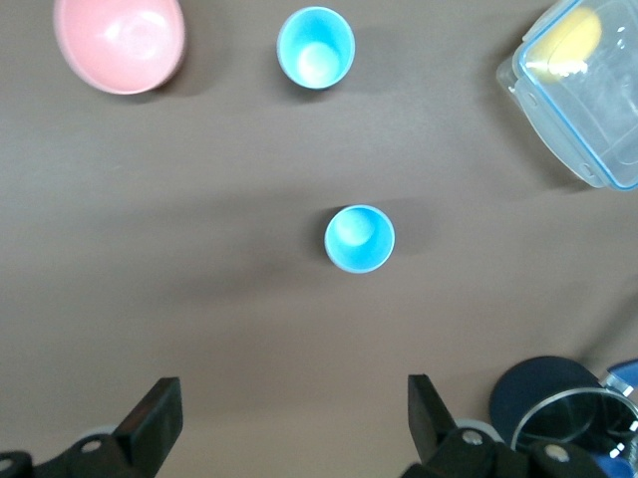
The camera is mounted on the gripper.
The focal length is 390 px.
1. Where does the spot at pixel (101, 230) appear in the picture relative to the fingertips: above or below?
Above
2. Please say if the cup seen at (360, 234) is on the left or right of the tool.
Right
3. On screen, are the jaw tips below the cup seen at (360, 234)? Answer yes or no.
Yes
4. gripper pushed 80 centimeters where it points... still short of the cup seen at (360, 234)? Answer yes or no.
No
